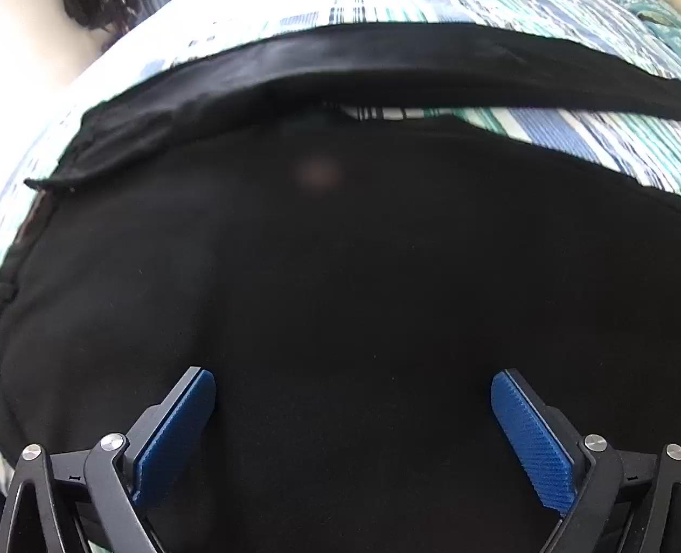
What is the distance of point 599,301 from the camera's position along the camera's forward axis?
108 mm

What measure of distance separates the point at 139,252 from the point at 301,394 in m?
0.10

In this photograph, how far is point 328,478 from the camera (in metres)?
0.09

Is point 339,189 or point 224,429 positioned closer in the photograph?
point 224,429

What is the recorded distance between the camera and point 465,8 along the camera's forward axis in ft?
1.13

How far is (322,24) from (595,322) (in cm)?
40.0

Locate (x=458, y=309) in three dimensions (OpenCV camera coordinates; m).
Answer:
(0.041, 0.012, 0.112)

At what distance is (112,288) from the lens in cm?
12.8

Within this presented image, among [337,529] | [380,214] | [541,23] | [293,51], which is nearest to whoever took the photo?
[337,529]

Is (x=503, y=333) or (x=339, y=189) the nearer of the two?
(x=503, y=333)

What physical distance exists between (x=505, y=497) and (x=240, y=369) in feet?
0.32

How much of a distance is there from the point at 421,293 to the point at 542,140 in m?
0.14

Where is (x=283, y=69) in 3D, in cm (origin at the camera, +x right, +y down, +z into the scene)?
(-4.7, -16.5, 22.6)

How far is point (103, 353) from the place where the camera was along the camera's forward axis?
0.367ft

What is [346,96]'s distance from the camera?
0.18m

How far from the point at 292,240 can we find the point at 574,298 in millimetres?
117

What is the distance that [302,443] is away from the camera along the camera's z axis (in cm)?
9.4

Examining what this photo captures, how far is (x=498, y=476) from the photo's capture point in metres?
0.08

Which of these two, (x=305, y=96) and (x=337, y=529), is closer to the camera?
(x=337, y=529)

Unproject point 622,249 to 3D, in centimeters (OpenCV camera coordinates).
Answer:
(13.6, -1.4, 11.8)

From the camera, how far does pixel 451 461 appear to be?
0.09 m

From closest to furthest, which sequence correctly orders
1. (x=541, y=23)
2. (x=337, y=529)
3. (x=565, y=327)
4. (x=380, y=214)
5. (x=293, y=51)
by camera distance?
(x=337, y=529) < (x=565, y=327) < (x=380, y=214) < (x=293, y=51) < (x=541, y=23)

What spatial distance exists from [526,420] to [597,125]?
25.1 centimetres
